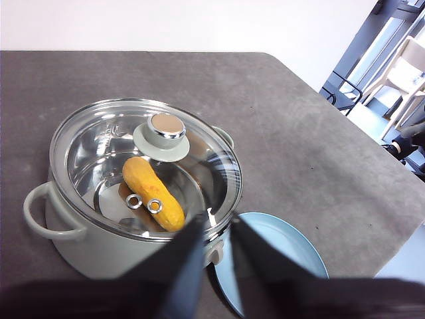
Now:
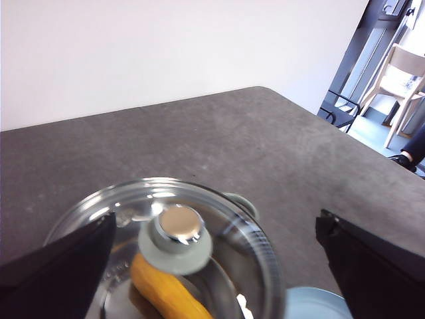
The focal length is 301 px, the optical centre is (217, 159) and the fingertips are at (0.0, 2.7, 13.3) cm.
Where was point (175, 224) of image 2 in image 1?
[163, 125]
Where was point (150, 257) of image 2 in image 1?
[141, 146]
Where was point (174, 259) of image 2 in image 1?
[158, 151]
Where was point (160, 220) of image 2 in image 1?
[152, 119]
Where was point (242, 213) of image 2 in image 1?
[219, 140]
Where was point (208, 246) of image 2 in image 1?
[186, 148]
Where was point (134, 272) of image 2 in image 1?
[126, 169]
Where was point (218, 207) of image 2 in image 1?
[200, 133]
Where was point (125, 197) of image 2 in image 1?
[127, 110]
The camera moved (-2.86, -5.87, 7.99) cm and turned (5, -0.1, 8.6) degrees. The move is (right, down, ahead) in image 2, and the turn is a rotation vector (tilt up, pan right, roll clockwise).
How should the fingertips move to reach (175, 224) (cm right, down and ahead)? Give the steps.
In image 1: (163, 125)
Lens distortion: small
Corrected for the turn = (163, 125) rotated by (-5, 0.1, -8.6) degrees = (161, 160)
Parallax in y = 160 - 224 = -64 px
Pixels from centre = 160 - 159 = 1 px
Depth = (focal length · move down - pixels from centre · move ahead) / parallax = (301 · (-5.87) - 1 · 7.99) / (-64) = (-1766.87 - 7.99) / (-64) = -1774.86 / (-64) = 27.7 cm
Right of the camera = (x - centre x) · depth / focal length = (175 - 217) · 27.7 / 301 = -3.9 cm
Down from the camera = (y - centre y) · depth / focal length = (224 - 159) · 27.7 / 301 = 6.0 cm
From the fingertips = (right, down, depth) - fingertips = (-3.9, 6.0, 27.7) - (0.0, 2.7, 13.3) = (-3.9, 3.3, 14.4) cm
Between the fingers? no
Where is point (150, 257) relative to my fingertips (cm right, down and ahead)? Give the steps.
In image 1: (141, 146)
Lens distortion: small
Corrected for the turn = (141, 146) rotated by (-5, 0.1, -8.6) degrees = (142, 184)
Parallax in y = 184 - 257 = -73 px
Pixels from centre = 184 - 159 = 25 px
Depth = (focal length · move down - pixels from centre · move ahead) / parallax = (301 · (-5.87) - 25 · 7.99) / (-73) = (-1766.87 - 199.75) / (-73) = -1966.62 / (-73) = 26.9 cm
Right of the camera = (x - centre x) · depth / focal length = (150 - 217) · 26.9 / 301 = -6.0 cm
Down from the camera = (y - centre y) · depth / focal length = (257 - 159) · 26.9 / 301 = 8.8 cm
From the fingertips = (right, down, depth) - fingertips = (-6.0, 8.8, 26.9) - (0.0, 2.7, 13.3) = (-6.0, 6.1, 13.6) cm
Between the fingers? no
